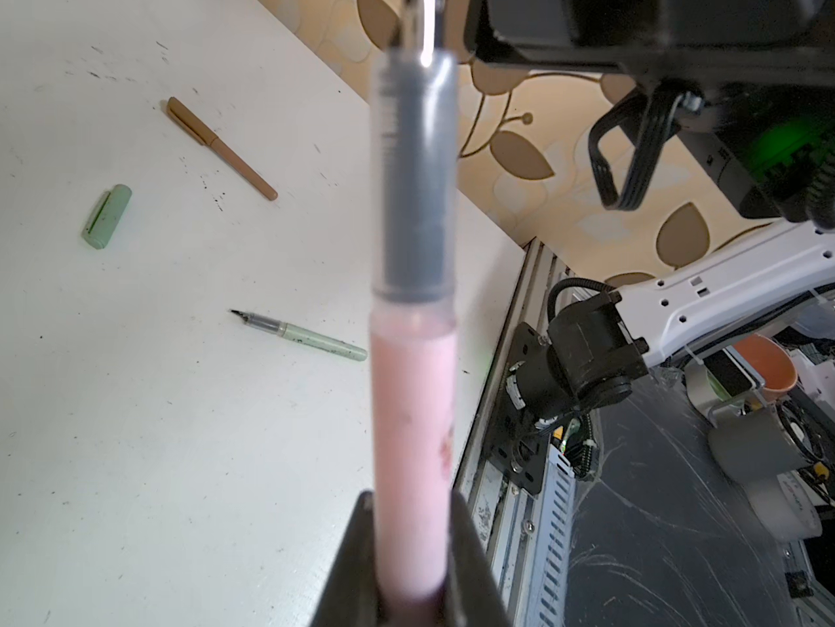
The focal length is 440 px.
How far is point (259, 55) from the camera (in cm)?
58.6
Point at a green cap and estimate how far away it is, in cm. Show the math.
Pixel: (108, 216)
Edge pixels: (90, 246), (121, 184)
Size in pixels = √((121 - 90)² + (246 - 184)²) = 69 px
True size ≈ 5.5 cm
Depth = focal length × true size / size in pixels = 440 × 5.5 / 69 = 35.1 cm
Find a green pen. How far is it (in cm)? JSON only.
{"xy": [308, 340], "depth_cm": 38.5}
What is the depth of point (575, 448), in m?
0.50
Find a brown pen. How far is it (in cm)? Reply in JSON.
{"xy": [219, 147], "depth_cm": 44.5}
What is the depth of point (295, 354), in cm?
37.4
